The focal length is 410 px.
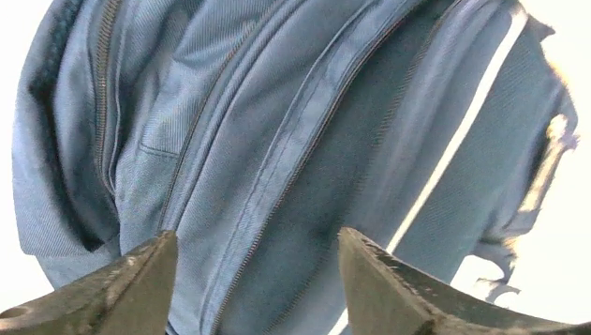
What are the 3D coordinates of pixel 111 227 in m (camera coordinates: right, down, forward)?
(-0.104, 0.034, 0.218)

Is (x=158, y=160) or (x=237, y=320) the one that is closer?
(x=158, y=160)

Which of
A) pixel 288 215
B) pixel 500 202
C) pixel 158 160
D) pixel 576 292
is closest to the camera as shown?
pixel 158 160

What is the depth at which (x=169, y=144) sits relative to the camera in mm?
194

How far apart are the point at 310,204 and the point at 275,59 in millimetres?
78

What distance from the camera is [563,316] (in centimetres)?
38.6

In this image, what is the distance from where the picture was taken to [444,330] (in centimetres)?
6.3

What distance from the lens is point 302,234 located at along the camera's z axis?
223 millimetres

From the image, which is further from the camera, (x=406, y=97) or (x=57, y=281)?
(x=57, y=281)

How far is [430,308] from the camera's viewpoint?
0.253ft

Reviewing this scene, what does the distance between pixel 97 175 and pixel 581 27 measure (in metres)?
0.47

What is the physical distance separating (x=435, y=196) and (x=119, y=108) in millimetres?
173

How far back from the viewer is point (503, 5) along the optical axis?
0.641 ft

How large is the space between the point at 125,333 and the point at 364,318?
5.9 centimetres

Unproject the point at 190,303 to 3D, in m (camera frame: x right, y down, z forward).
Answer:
(-0.058, 0.075, 0.217)

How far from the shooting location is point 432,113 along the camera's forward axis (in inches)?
7.93

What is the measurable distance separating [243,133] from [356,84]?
58 mm

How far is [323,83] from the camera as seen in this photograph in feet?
0.62

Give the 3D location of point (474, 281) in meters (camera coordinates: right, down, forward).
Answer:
(0.130, 0.083, 0.304)

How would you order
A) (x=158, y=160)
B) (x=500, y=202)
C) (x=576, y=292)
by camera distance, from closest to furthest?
(x=158, y=160), (x=500, y=202), (x=576, y=292)

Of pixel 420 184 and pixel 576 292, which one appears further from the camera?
pixel 576 292

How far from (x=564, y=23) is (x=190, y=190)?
0.43 meters

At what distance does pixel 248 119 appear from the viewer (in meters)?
0.18
